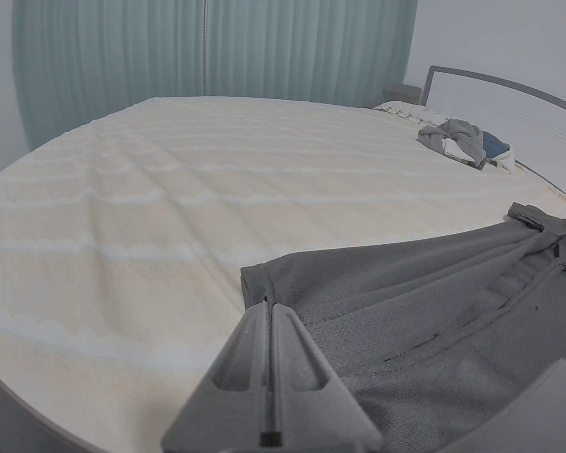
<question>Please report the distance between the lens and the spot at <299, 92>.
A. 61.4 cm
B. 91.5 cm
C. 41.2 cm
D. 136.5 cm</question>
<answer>D.</answer>
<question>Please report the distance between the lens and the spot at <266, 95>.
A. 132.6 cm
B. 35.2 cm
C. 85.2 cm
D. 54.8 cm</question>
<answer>A.</answer>
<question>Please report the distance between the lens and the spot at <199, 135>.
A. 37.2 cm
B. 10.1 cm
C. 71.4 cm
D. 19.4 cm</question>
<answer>A.</answer>
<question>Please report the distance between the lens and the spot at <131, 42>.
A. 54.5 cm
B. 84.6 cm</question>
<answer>B.</answer>
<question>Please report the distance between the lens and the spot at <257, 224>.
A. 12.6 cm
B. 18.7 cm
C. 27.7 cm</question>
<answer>B.</answer>
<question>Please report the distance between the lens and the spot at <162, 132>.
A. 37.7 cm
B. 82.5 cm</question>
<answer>A.</answer>
